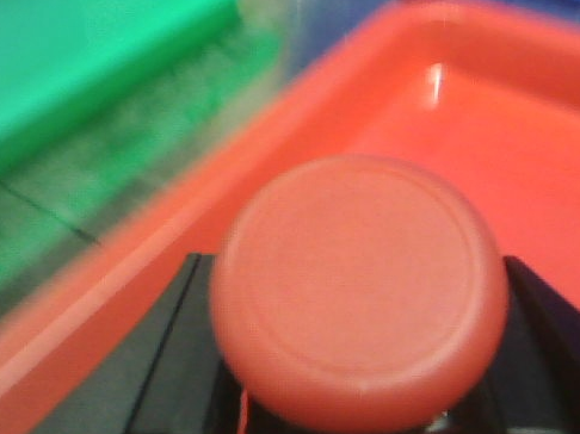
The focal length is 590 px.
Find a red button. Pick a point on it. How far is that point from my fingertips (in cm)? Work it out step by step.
Where the fingertips would meet: pixel (352, 289), depth ≈ 12.0 cm
Red button: pixel (356, 286), depth ≈ 7.6 cm
Forward = object depth - fingertip depth = 7.6 - 12.0 = -4.4 cm
Right of the fingertips ≈ 0.0 cm
Down from the fingertips ≈ -1.1 cm
Distance = √(forward² + right² + down²) = √((-4.4)² + 0.0² + (-1.1)²) = 4.5 cm
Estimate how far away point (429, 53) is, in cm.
28.3
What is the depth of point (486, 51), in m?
0.278
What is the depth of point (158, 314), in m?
0.095
